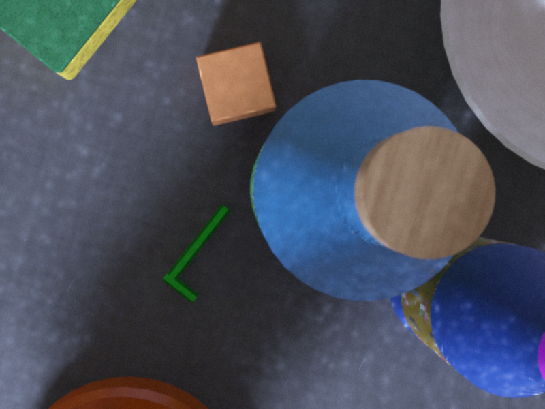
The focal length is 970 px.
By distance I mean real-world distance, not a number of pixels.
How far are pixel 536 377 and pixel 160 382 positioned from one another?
0.797 feet

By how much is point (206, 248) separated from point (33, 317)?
0.099m

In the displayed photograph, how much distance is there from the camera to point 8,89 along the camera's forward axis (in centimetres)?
51.4

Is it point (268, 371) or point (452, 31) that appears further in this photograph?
point (268, 371)

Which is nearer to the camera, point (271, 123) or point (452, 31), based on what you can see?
point (452, 31)

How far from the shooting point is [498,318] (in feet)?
1.150

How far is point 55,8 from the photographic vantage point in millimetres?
477

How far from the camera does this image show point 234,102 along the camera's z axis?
0.485 meters

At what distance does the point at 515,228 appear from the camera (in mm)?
524

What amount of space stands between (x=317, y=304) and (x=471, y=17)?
170 mm

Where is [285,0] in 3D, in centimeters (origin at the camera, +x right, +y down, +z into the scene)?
(0.7, -10.9, 51.8)

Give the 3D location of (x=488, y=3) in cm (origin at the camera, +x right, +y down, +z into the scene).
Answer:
(11.3, -10.5, 51.1)

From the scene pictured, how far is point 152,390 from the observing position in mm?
490

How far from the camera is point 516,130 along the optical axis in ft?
1.618

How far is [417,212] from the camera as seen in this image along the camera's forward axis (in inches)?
8.64

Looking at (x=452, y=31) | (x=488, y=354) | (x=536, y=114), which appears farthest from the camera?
(x=536, y=114)

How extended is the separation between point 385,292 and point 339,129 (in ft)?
0.208
